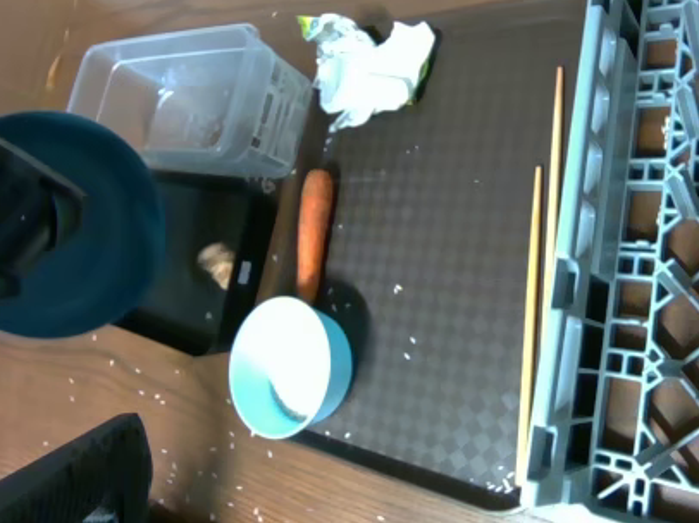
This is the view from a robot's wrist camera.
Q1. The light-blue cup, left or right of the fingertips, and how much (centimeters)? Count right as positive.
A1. -13.7

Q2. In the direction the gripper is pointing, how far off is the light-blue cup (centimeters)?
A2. 36.4

